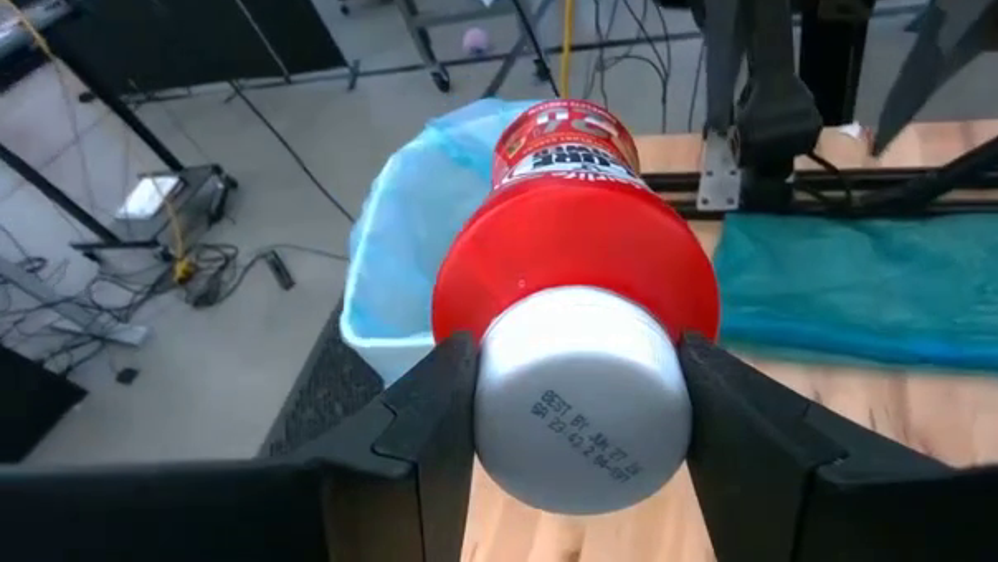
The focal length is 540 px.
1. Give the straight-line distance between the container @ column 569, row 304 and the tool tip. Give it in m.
0.021
